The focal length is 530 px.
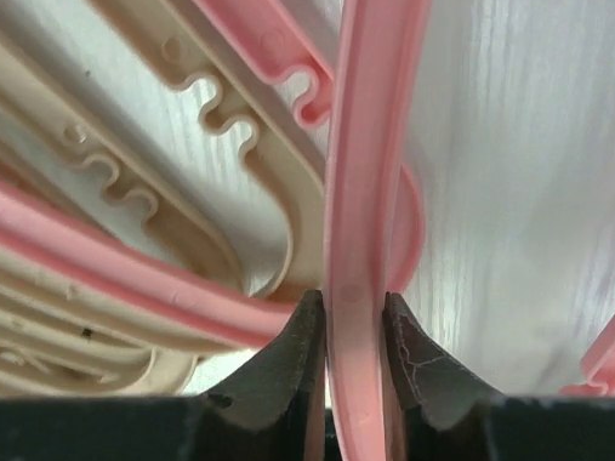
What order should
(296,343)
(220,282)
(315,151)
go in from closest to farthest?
(296,343)
(315,151)
(220,282)

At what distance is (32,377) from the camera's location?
0.697 feet

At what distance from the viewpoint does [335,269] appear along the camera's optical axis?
0.402 feet

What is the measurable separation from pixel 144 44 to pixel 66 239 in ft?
0.184

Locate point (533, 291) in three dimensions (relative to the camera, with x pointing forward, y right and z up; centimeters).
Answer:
(17.3, 7.8, -2.1)

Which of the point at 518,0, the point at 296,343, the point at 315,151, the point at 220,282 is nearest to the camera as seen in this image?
the point at 296,343

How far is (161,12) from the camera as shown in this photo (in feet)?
0.466

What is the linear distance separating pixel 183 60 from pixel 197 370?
11.2 cm

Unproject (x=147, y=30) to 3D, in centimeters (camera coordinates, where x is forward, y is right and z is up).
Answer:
(14.4, -4.2, 5.3)

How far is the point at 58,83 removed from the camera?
15.9 centimetres

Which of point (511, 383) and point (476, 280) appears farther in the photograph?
point (511, 383)

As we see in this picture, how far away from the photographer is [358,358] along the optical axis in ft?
0.432

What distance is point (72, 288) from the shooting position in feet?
0.580

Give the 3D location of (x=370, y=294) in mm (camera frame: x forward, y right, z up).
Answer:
(125, 15, -15)

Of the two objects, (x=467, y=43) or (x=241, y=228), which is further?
(x=241, y=228)

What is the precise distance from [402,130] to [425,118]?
0.139 feet

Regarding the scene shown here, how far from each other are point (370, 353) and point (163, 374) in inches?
3.77

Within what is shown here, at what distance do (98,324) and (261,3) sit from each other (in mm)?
115

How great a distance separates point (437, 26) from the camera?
13.3 cm

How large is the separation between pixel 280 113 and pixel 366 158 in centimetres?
5.0

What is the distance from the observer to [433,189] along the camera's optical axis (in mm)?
158

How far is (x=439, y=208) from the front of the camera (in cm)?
16.1

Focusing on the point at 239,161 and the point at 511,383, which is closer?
the point at 239,161
